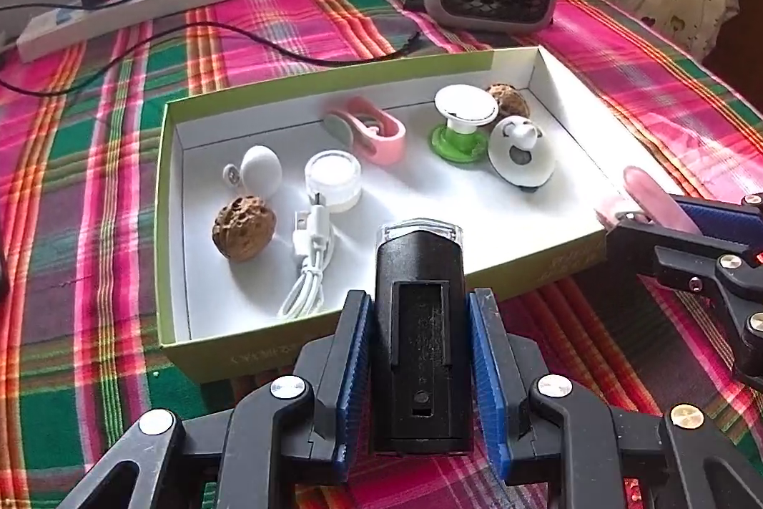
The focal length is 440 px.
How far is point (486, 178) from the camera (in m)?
0.239
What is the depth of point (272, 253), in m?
0.192
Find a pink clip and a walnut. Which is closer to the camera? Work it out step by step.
Pink clip: pixel (376, 134), depth ≈ 22.9 cm
Walnut: pixel (245, 224), depth ≈ 17.4 cm
Depths: 17.4 < 22.9
Answer: walnut
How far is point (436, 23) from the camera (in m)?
0.370
